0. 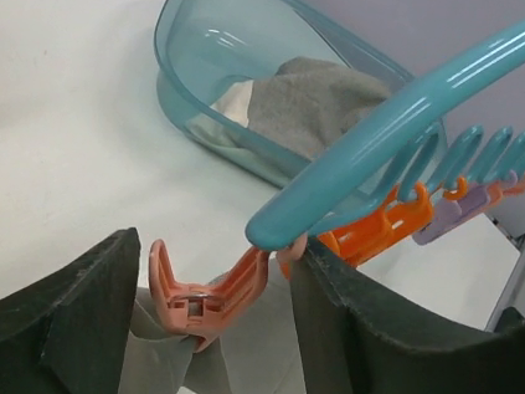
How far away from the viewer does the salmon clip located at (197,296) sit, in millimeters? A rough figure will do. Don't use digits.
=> One hundred forty-six millimetres.
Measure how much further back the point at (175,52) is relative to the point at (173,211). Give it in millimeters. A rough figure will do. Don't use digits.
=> Seventy millimetres.
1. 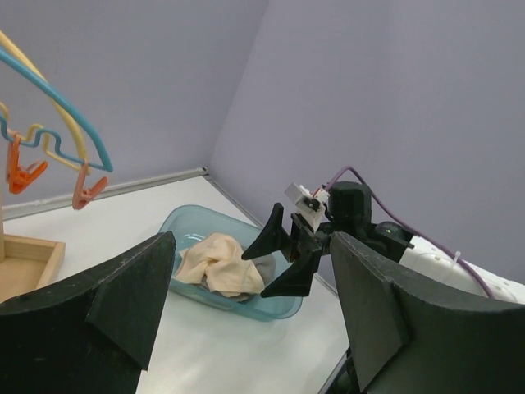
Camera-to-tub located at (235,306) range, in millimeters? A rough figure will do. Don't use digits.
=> Six hundred seventy-six millimetres.
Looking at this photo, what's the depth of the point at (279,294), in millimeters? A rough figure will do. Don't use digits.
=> Five hundred eighteen millimetres.
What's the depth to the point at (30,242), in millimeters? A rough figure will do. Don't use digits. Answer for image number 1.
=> Six hundred eight millimetres.
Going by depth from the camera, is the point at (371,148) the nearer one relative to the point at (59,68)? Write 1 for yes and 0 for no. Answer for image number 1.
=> 0
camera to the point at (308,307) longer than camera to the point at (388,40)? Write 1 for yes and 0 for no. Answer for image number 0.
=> 0
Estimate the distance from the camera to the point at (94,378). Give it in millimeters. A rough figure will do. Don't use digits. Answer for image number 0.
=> Ninety-seven millimetres.
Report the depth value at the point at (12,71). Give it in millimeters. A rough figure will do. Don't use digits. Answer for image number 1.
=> Five hundred sixty-five millimetres.
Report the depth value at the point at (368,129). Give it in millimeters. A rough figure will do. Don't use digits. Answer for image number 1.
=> Eight hundred twenty-one millimetres.
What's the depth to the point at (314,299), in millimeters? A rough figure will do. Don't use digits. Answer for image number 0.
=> One hundred two millimetres.
